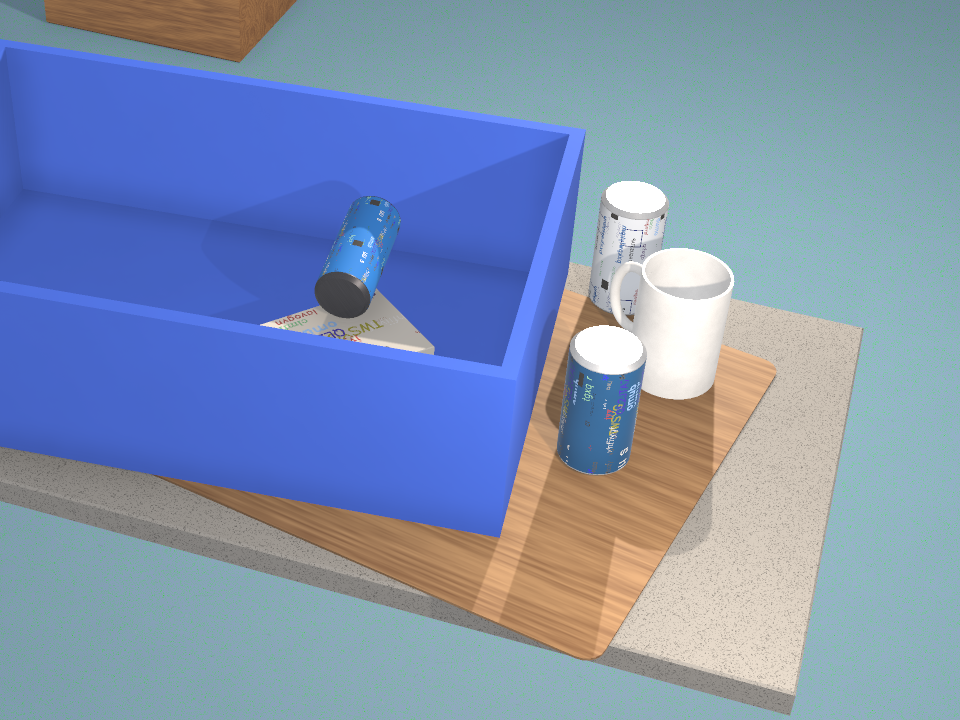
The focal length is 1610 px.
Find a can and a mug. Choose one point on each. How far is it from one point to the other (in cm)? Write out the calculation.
Can: at (601, 399), depth ~ 136.4 cm
Mug: at (676, 321), depth ~ 145.9 cm
Difference in the image plane ~ 10.1 cm
Depth difference = 145.9 - 136.4 = 9.5 cm
Distance = sqrt(difference in the image plane**2 + depth difference**2) = sqrt(10.1**2 + 9.5**2) = 13.9 cm
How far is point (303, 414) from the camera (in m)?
1.311
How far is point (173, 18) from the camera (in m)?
3.267
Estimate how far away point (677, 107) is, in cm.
326.4
